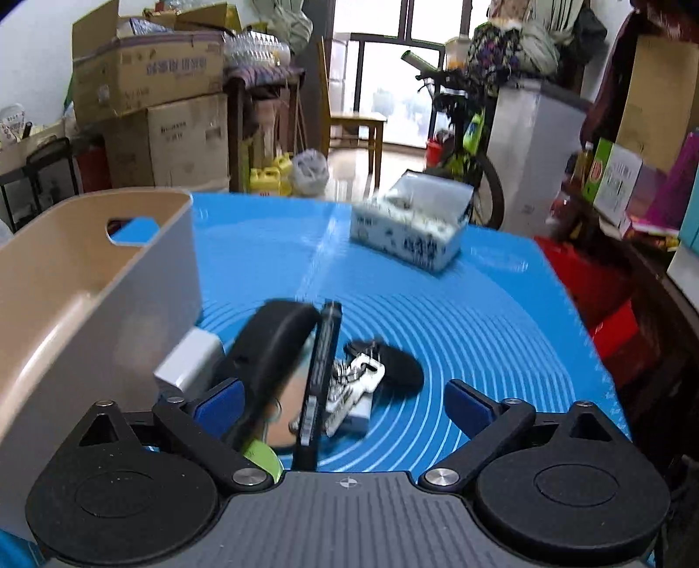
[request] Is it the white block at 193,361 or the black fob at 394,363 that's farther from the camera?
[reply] black fob
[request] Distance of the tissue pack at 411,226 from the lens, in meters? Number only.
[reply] 0.377
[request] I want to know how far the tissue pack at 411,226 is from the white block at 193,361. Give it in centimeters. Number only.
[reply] 28.5
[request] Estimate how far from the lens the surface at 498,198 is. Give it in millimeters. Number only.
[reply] 1218
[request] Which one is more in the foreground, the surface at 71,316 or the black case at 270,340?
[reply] black case at 270,340
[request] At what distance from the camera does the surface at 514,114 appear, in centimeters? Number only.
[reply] 118.8
